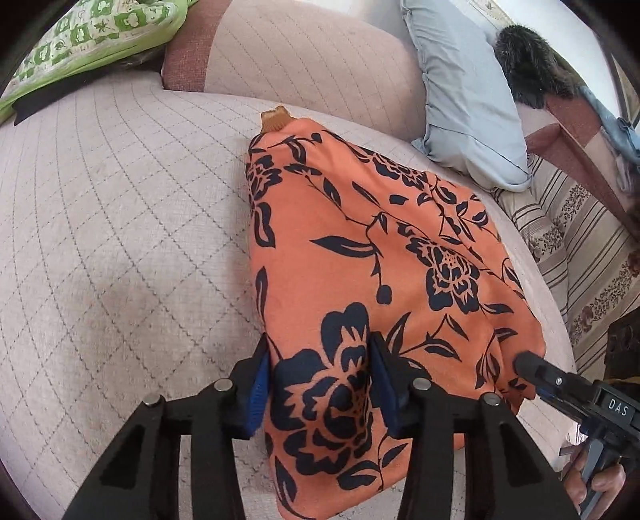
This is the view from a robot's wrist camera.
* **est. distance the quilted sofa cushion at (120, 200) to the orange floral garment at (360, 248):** 0.198m
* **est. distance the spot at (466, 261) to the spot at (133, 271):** 0.256m
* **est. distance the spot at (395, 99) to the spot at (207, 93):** 0.355m
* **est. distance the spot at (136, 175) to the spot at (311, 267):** 0.197m
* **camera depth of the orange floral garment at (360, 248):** 0.130m
